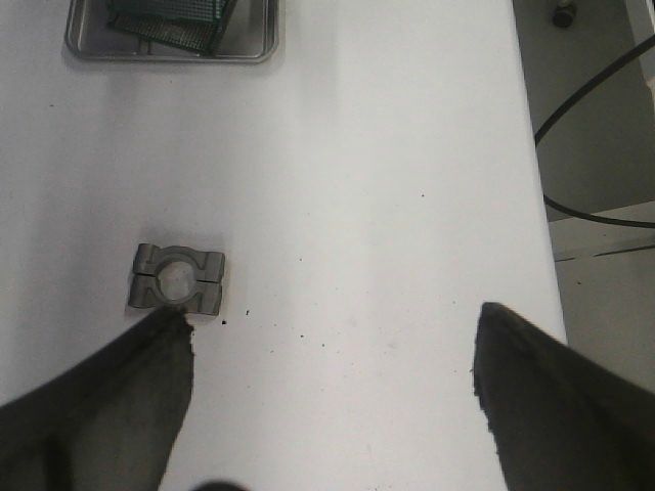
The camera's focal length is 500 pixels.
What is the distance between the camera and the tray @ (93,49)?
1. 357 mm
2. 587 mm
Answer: 1
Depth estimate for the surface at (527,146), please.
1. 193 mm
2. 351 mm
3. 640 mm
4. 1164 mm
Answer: 2
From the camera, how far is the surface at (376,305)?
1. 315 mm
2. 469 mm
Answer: 1
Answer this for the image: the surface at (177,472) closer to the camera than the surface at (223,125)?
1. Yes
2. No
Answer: 1
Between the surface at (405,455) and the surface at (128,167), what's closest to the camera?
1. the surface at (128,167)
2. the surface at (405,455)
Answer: 2
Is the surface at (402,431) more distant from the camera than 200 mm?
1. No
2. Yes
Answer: 2
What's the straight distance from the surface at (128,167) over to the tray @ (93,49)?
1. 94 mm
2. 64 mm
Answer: 1
